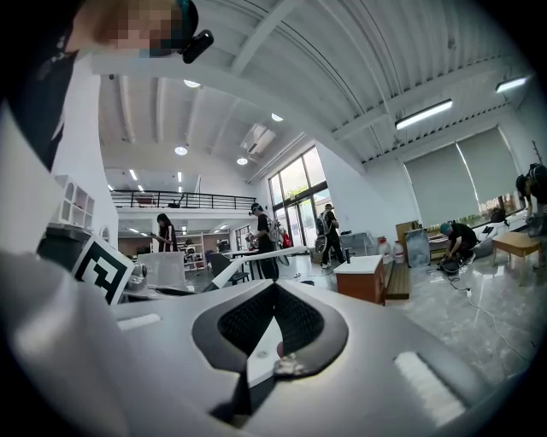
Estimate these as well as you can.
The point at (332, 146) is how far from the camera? approximately 6.6 feet
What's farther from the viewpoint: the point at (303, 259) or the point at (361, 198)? the point at (303, 259)
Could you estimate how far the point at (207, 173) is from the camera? approximately 21.1 feet
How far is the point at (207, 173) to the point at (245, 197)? approximately 8.4 feet
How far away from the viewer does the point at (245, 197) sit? approximately 24.0 feet
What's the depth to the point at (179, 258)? approximately 3.0 feet
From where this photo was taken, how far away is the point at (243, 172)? approximately 25.1 feet
